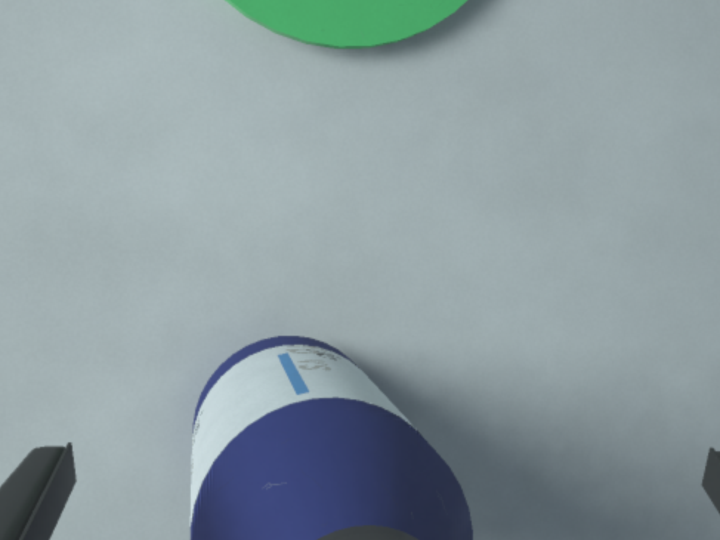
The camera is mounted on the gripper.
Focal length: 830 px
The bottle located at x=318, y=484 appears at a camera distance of 135mm.
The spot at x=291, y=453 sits 142mm from the camera.
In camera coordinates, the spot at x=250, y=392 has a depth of 179mm.
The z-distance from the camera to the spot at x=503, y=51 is 235mm.
